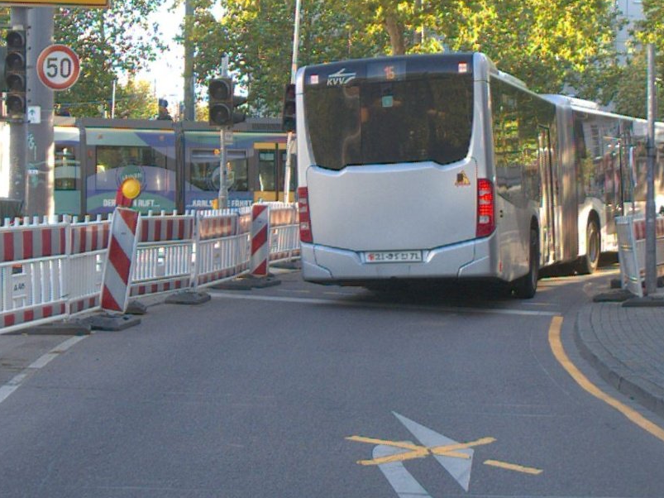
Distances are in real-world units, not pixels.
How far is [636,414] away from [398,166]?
6995 millimetres

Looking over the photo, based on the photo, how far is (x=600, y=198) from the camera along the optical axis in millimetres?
25397

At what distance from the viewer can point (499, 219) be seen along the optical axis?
16.2 meters

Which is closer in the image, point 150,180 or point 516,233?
point 516,233

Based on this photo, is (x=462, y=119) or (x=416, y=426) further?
(x=462, y=119)

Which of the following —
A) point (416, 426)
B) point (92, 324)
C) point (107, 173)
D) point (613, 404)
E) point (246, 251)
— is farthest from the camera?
point (107, 173)

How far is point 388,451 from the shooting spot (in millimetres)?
7915

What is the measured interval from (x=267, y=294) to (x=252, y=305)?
1738 millimetres

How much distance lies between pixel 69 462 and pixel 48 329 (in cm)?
589

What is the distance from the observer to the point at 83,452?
7.53 meters

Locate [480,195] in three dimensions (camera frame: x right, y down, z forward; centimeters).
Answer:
(175, -61, 1599)

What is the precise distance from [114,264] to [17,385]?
4.14m

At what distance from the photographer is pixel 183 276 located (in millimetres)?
16982

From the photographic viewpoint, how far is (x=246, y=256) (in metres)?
20.2

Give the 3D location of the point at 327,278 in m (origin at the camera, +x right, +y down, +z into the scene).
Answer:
(-0.07, 0.34, 16.48)

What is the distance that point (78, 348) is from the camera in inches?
468

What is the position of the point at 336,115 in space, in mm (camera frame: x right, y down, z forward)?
(57, -1567, 16401)

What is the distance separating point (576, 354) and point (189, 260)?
19.5 feet

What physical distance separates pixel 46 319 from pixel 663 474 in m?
6.74

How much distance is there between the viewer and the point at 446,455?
786 centimetres

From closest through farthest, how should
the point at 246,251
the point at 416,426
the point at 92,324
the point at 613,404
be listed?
the point at 416,426
the point at 613,404
the point at 92,324
the point at 246,251

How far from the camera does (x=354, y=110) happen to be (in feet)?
53.6

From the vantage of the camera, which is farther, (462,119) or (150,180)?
(150,180)
